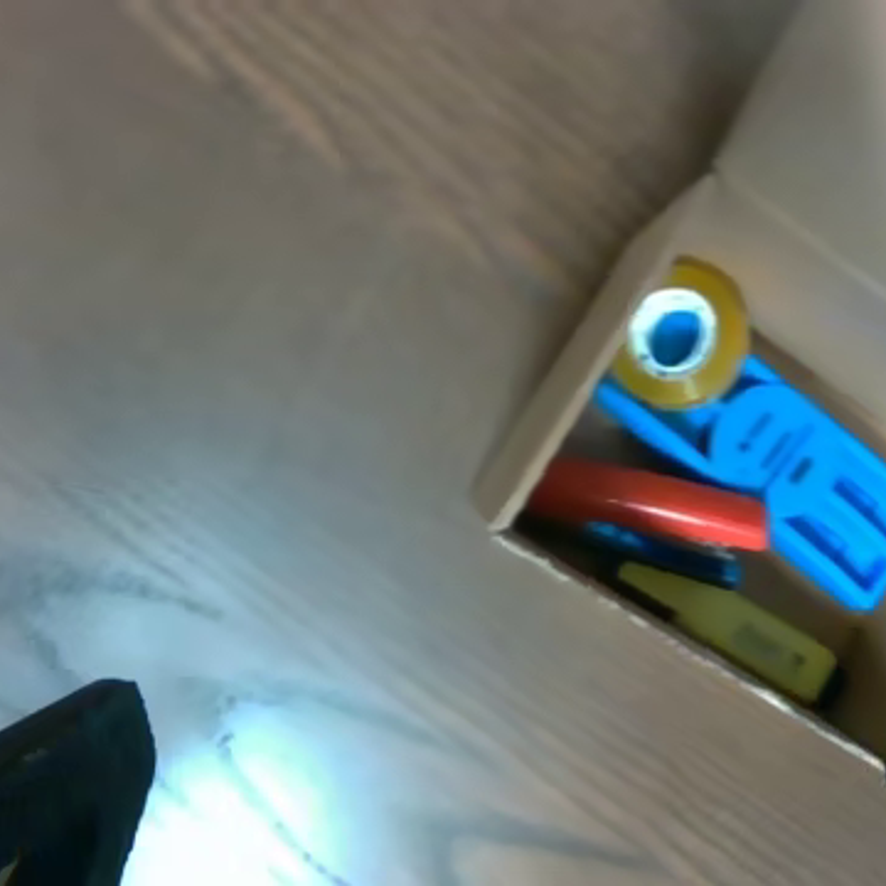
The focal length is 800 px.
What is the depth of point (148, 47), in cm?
31.9
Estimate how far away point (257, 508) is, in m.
0.329
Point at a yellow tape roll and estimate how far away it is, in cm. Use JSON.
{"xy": [687, 333], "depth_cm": 31.1}
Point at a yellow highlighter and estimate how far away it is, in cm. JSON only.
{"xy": [719, 616], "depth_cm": 33.9}
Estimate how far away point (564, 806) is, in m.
0.351
